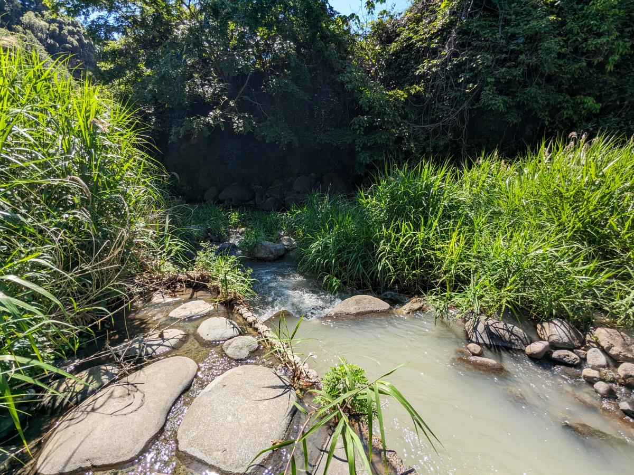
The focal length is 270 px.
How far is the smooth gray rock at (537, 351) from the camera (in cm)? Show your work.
Edges: (524, 349), (549, 349)
Actual span ≈ 22.5 cm
Span in the image = 549 − 524 = 25 px
Distance from the camera = focal length × actual span ÷ span in the image = 270 × 22.5 ÷ 25 = 243.0 cm
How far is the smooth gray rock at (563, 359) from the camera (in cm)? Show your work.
Edges: (551, 353), (581, 361)
Actual span ≈ 27.5 cm
Span in the image = √((581 − 551)² + (361 − 353)²) = 31 px
Distance from the camera = focal length × actual span ÷ span in the image = 270 × 27.5 ÷ 31 = 239.5 cm
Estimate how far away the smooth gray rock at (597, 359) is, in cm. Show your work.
Edges: (586, 358), (607, 358)
Actual span ≈ 18.2 cm
Span in the image = 607 − 586 = 21 px
Distance from the camera = focal length × actual span ÷ span in the image = 270 × 18.2 ÷ 21 = 234.0 cm
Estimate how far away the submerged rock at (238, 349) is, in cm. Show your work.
Edges: (222, 347), (258, 347)
Actual span ≈ 30.0 cm
Span in the image = 258 − 222 = 36 px
Distance from the camera = focal length × actual span ÷ span in the image = 270 × 30.0 ÷ 36 = 225.0 cm
